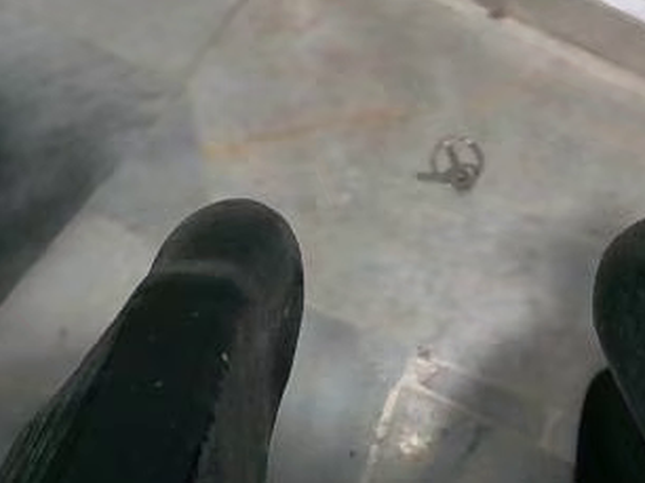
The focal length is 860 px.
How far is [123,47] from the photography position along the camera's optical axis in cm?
66.7

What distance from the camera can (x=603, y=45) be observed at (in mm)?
677

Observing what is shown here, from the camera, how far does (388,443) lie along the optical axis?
653 millimetres

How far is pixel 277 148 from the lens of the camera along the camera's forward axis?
0.67 metres

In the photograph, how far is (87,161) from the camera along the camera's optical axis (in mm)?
658

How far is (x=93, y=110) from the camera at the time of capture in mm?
661

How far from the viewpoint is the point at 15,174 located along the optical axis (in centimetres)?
65.3

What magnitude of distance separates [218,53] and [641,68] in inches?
13.72

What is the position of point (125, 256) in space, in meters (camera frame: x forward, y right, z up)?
(0.653, -0.146, -0.011)

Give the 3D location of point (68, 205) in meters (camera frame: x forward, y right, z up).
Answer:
(0.654, -0.189, 0.027)

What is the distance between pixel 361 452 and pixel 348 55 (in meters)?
0.31

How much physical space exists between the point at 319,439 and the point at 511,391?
0.15 m

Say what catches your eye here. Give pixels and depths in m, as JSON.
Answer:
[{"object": "floor", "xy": [454, 163], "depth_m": 0.678}]

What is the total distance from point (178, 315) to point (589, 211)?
0.65 m

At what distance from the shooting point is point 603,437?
63.4cm
